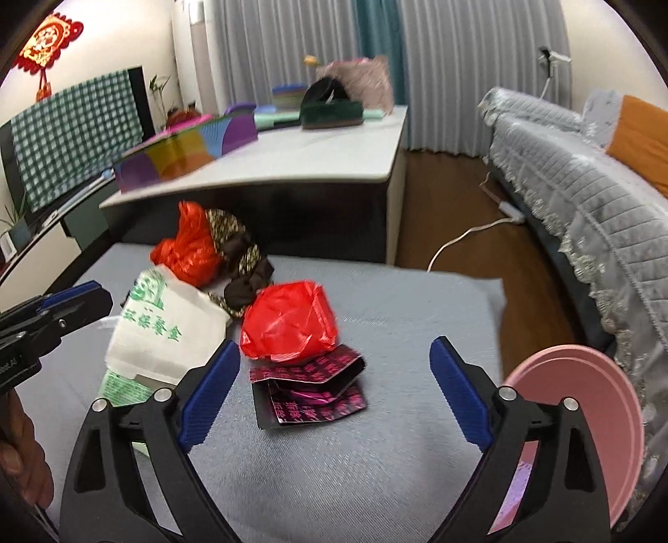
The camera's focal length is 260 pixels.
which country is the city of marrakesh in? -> morocco
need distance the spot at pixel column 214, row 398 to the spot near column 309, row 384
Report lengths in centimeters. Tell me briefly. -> ~8cm
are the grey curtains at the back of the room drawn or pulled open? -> they're drawn across.
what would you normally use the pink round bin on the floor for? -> holding trash
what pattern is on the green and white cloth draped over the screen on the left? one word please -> checkered
